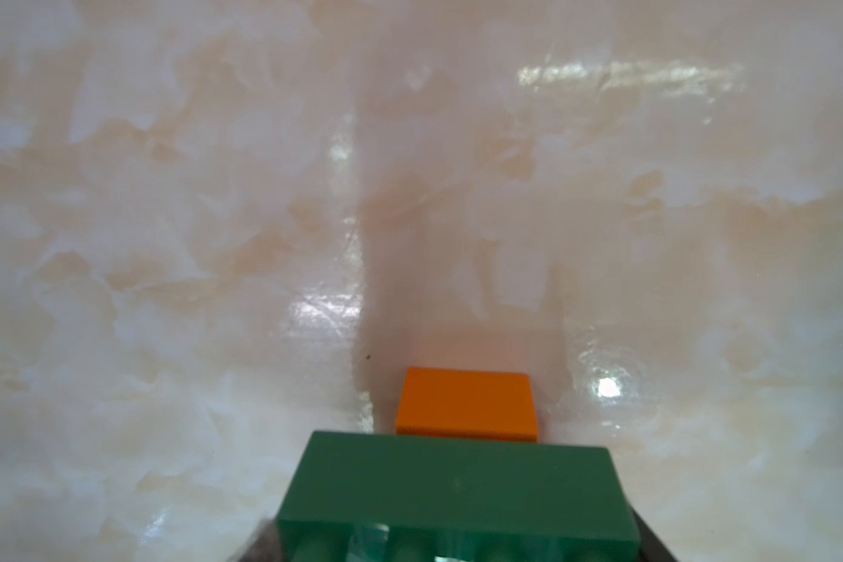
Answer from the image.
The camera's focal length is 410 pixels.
Input: aligned with the small orange lego brick @ <476, 405> within 12 mm? Return JSON.
Output: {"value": false}
Input: How far is it from the fingertips to the green brick @ <480, 524>, in mm? Return JSON.
Output: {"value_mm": 32}
Input: How much does the wrist need to advance for the fingertips to be even with the small orange lego brick @ <476, 405>, in mm? Return JSON.
Output: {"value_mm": 8}
